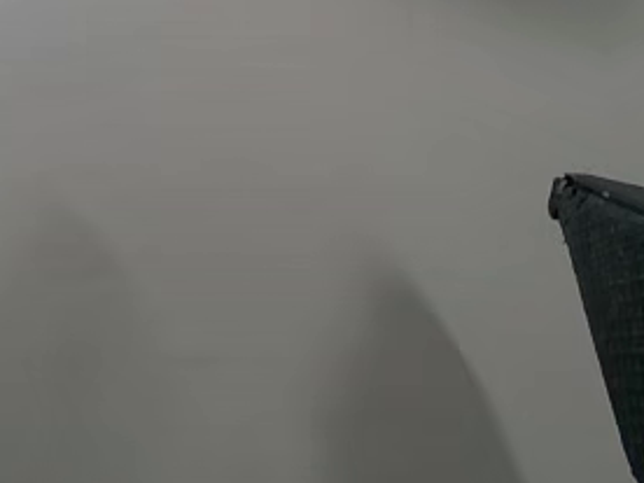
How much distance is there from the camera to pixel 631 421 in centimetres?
9.4

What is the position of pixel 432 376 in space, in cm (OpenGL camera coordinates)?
(1.4, -1.7, -12.5)

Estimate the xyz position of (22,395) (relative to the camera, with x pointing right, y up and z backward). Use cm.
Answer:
(-3.5, -1.8, -10.6)

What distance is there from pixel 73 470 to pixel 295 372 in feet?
0.10

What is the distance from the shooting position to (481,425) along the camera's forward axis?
12.1 centimetres

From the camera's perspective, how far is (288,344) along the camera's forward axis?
0.405 ft

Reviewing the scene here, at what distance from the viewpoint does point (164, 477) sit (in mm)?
107

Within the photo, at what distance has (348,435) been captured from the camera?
0.12m

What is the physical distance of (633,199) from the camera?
9.4 centimetres

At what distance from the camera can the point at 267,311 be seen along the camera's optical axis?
0.13 meters

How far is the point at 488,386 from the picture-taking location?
0.12 metres

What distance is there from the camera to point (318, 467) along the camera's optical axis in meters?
0.11

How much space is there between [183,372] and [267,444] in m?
0.01

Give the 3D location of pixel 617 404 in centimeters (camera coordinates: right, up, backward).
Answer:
(2.8, -1.5, -9.7)

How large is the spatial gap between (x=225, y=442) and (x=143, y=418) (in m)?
0.01
